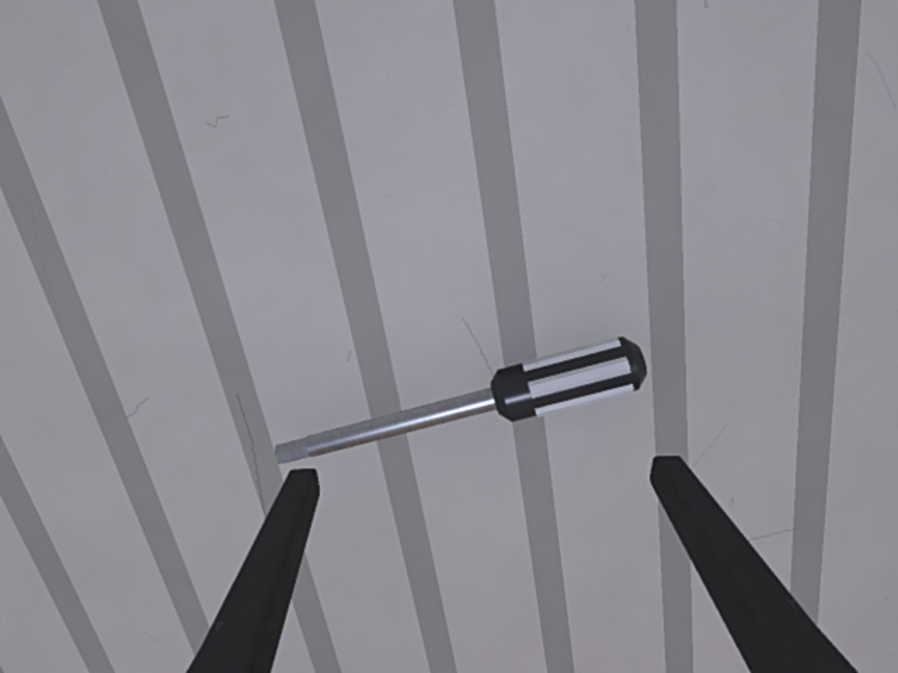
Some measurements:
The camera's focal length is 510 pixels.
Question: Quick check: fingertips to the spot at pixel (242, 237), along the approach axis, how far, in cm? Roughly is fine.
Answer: About 3 cm, forward only.

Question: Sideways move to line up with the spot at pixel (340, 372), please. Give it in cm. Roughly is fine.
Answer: That's 4 cm left.

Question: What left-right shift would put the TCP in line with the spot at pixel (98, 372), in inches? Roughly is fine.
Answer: For the spot at pixel (98, 372): 4 in left.

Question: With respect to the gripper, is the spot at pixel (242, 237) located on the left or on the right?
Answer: Left, no doubt.

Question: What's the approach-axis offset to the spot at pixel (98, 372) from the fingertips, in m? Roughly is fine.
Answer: About 0.03 m along the axis.

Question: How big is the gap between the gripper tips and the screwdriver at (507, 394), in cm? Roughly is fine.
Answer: roughly 2 cm

